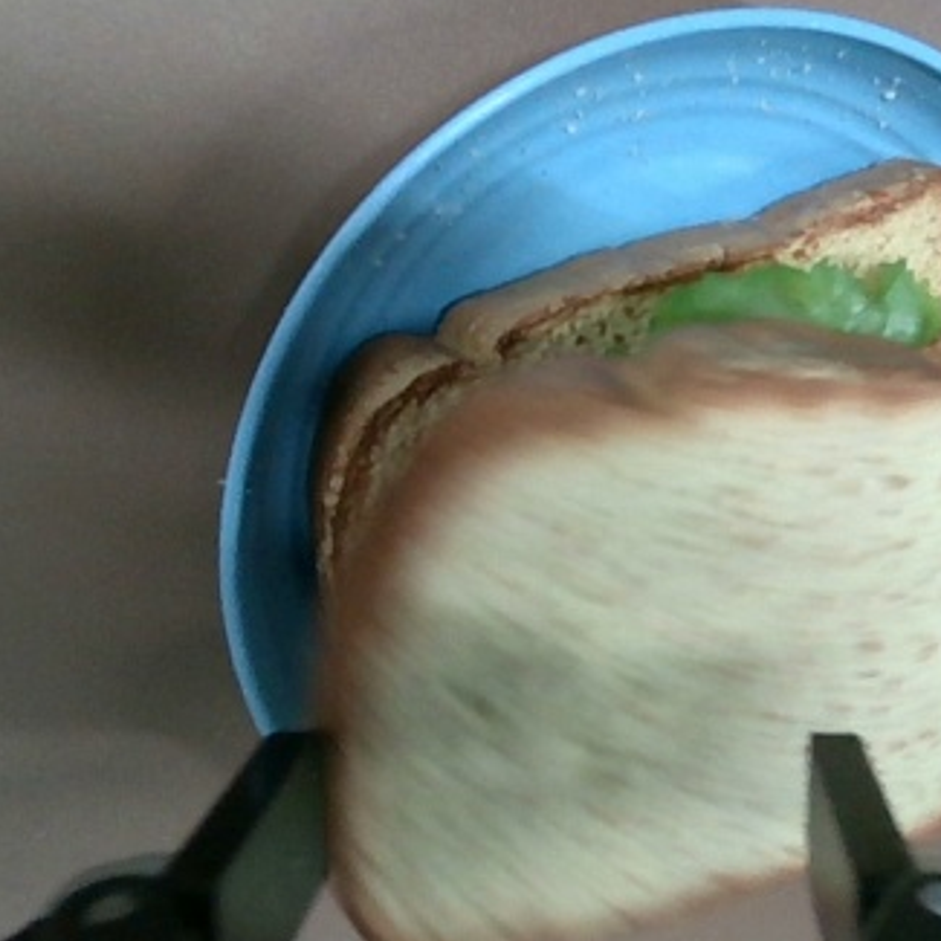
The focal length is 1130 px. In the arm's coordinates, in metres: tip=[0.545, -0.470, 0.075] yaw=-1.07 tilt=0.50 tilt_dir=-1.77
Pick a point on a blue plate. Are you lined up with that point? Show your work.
Blue plate: at (699, 117)
Where the gripper would land: (564, 778)
Offset right in the image ≈ 0.058 m
Offset up in the image ≈ 0.077 m
Image right, in the arm's axes = (cos(yaw), sin(yaw)) = (cos(-1.07), sin(-1.07)) = (0.480, -0.877)
Image up, in the arm's axes = (-sin(yaw), cos(yaw)) = (0.877, 0.480)
Move = offset right · image right + offset up · image up = 0.058 · (0.480, -0.877) + 0.077 · (0.877, 0.480) = (0.095, -0.014) m
New position = tip + move = (0.545, -0.470) + (0.095, -0.014) = (0.640, -0.484) m
Length of the move = √(0.095² + (-0.014)²) = 0.096 m
Lined up (within 0.02 m)? 0.096 ≥ 0.02, so no
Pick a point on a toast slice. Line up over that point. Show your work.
Toast slice: at (705, 551)
Where the gripper would land: (564, 778)
Offset right in the image ≈ 0.021 m
Offset up in the image ≈ 0.035 m
Image right, in the arm's axes = (cos(yaw), sin(yaw)) = (cos(-1.07), sin(-1.07)) = (0.480, -0.877)
Image up, in the arm's axes = (-sin(yaw), cos(yaw)) = (0.877, 0.480)
Move = offset right · image right + offset up · image up = 0.021 · (0.480, -0.877) + 0.035 · (0.877, 0.480) = (0.041, -0.002) m
New position = tip + move = (0.545, -0.470) + (0.041, -0.002) = (0.586, -0.472) m
Length of the move = √(0.041² + (-0.002)²) = 0.041 m
Lined up to begin with (within 0.02 m)? 0.041 ≥ 0.02, so no
